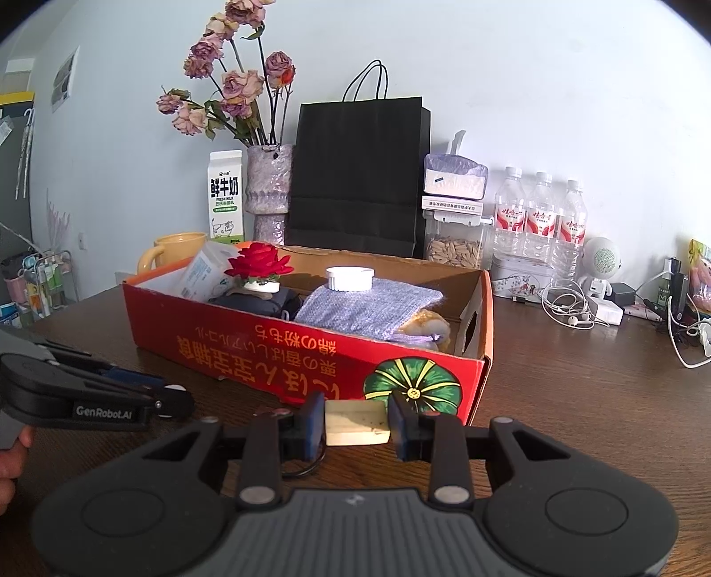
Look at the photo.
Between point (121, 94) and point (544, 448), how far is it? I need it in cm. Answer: 152.1
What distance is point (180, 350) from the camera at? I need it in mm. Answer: 260
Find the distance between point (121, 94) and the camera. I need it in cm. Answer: 80.6
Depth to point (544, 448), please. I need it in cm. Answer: 7.1
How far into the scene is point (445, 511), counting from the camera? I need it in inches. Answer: 2.0
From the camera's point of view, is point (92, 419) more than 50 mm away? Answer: Yes.
